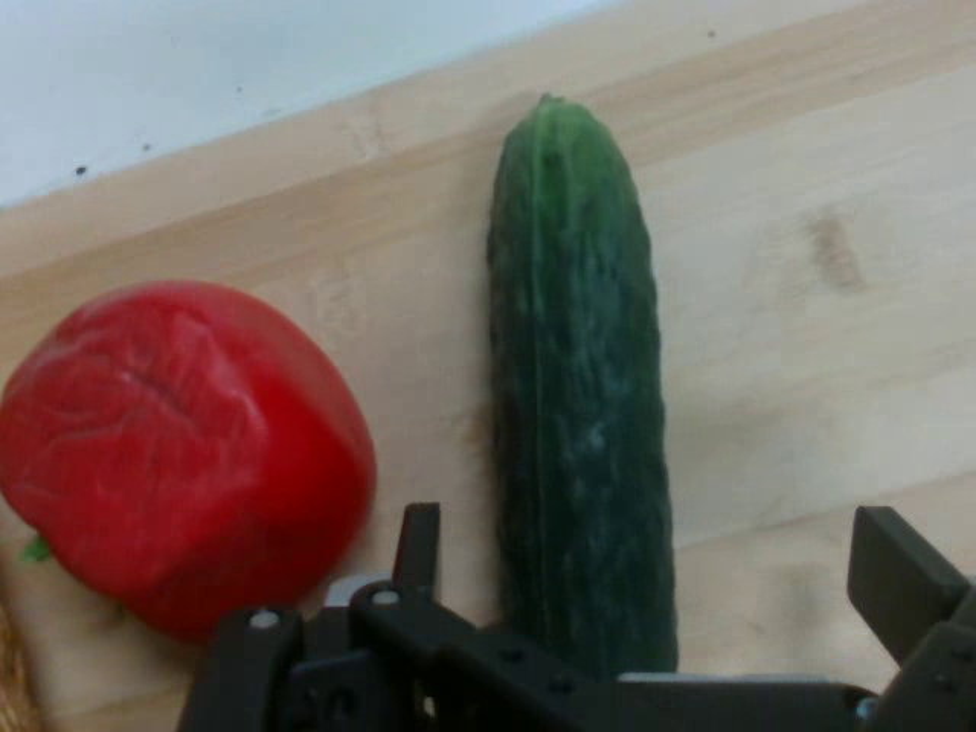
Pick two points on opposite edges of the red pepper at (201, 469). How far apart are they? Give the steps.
Physical size: about 7.7 cm
Edges: (69, 317), (308, 592)
Apparent size = sqrt((308 - 69)^2 + (592 - 317)^2) = 364 px
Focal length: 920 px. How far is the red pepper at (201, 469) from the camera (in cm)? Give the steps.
Distance from the camera = focal length * physical size / apparent size = 920 * 7.7 / 364 = 19.5 cm
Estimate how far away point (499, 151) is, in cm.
24.8
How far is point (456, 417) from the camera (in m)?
0.239
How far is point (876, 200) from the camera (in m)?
0.234
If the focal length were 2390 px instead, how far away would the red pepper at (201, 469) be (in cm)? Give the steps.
Distance from the camera = focal length * physical size / apparent size = 2390 * 7.7 / 364 = 50.6 cm
